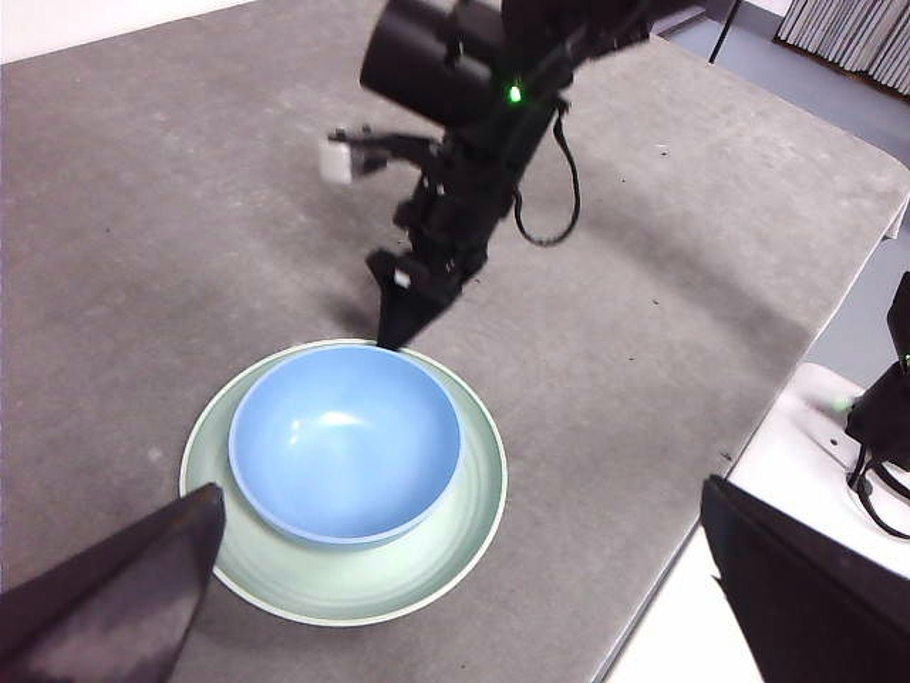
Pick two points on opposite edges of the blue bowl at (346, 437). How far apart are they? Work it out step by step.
Actual span ≈ 13.8 cm
Opposite edges: (229, 445), (461, 445)
Apparent span = 461 − 229 = 232 px
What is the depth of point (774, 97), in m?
0.927
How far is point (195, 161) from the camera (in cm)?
61.2
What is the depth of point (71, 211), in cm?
54.3
